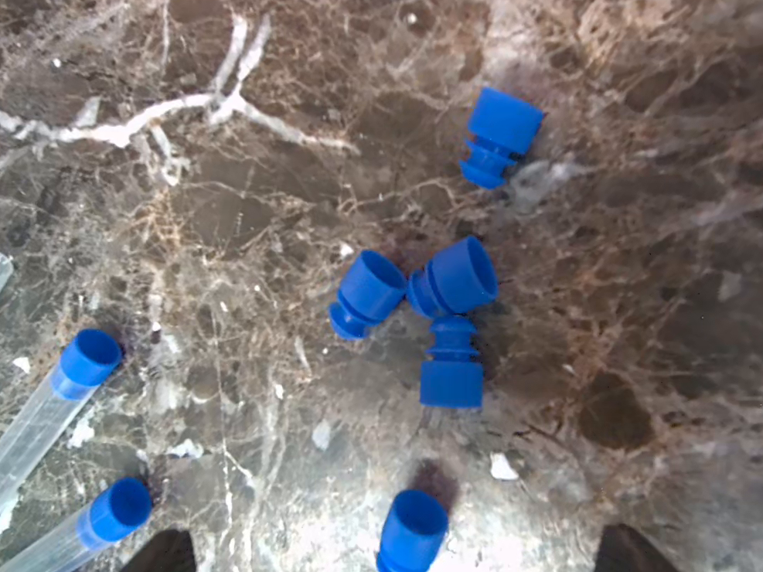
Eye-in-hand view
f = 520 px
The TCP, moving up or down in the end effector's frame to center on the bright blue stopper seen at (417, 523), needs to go 0.9 in down.
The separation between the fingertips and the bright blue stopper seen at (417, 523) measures 1.4 in.
